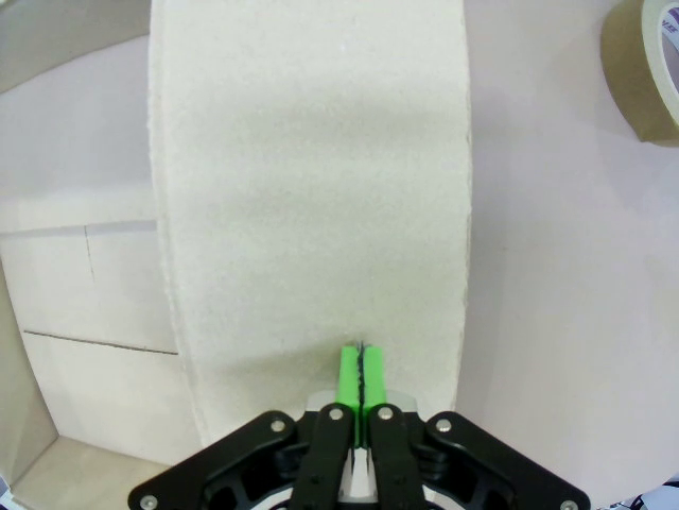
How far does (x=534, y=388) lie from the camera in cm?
24.1

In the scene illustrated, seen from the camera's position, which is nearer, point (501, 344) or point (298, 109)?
point (298, 109)

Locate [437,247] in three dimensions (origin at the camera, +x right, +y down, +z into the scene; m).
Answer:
(0.033, -0.005, 0.124)

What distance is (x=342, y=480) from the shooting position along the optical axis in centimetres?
7.4

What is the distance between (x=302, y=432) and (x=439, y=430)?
3.6 cm

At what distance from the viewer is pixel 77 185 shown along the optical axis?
0.220 metres

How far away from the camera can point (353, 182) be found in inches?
4.60

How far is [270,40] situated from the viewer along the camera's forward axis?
10.2 cm

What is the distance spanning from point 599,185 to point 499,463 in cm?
20.5

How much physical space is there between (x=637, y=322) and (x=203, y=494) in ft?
0.981

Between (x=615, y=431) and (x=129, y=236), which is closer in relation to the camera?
(x=129, y=236)

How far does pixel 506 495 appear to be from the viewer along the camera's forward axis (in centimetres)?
7.0

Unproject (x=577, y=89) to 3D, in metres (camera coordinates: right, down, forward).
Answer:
(0.149, -0.108, 0.186)

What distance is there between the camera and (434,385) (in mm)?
142

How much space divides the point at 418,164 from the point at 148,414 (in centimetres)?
28.6

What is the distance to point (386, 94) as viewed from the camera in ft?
0.356

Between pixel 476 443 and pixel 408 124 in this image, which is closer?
pixel 476 443

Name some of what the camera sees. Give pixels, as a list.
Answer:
- brown tape roll [646, 64]
